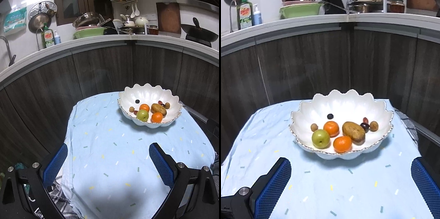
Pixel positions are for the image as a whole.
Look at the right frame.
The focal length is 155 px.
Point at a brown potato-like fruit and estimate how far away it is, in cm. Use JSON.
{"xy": [354, 131], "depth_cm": 40.1}
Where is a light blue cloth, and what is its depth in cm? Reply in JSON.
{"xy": [343, 192], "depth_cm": 29.6}
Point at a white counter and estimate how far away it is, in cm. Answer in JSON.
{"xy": [374, 17], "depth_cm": 50.5}
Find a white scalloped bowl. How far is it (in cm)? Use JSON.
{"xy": [343, 102], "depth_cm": 52.7}
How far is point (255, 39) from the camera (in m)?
0.463
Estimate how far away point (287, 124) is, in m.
0.487
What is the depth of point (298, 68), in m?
0.639
